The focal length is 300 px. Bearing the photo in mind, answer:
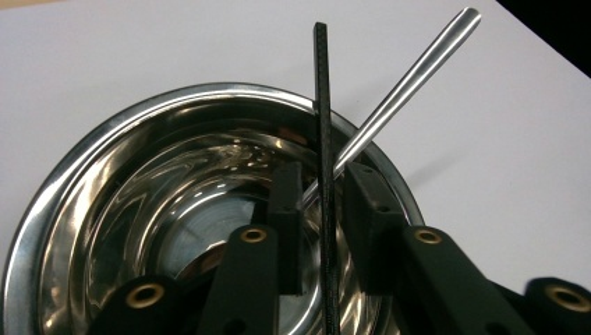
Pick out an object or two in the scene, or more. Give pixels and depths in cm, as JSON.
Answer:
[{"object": "steel bowl", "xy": [105, 210], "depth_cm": 10.8}, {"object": "black stick", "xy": [321, 105], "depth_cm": 12.7}, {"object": "tapered metal stick", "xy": [418, 66], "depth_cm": 13.1}]

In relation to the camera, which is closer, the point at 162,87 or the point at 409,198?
the point at 409,198

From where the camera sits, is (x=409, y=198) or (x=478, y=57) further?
(x=478, y=57)

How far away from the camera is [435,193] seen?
0.198 meters

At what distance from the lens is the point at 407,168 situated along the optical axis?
0.660 ft

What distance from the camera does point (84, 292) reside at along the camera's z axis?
9.5 cm

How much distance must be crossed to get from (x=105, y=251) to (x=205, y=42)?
0.153 metres

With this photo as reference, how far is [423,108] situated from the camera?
23.3 cm

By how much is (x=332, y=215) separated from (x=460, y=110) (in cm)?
20.4

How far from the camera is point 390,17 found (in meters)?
0.281

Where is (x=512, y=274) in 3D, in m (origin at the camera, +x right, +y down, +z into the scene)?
(0.134, 0.066, 0.184)

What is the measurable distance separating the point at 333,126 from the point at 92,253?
0.103m

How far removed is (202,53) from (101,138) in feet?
0.387

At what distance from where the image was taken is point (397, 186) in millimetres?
129

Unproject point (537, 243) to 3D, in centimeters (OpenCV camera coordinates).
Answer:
(16.3, 5.1, 20.0)

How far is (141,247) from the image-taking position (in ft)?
0.404

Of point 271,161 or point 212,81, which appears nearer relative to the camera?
point 271,161

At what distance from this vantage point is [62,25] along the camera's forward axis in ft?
0.602
